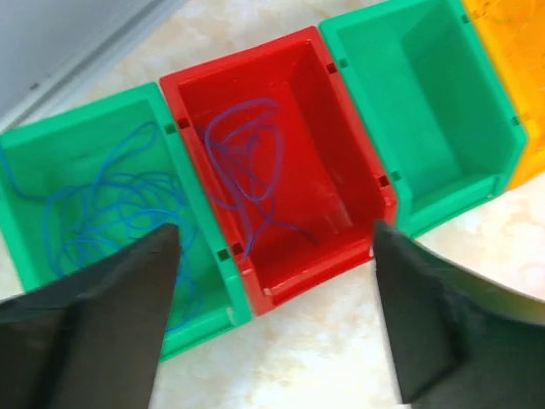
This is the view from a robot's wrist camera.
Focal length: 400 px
**Would nudging the camera rightward bring the end green bin at pixel (0, 170) closer to the middle of the view?**
No.

**If you stood in front of the camera facing into its lens, which hand would be on the side of the orange bin at pixel (543, 37): left or right?**
Left.

**With columns numbered from the left edge, is the column shift that would bring the end green bin at pixel (0, 170) to the centre positive or negative?**
Positive.

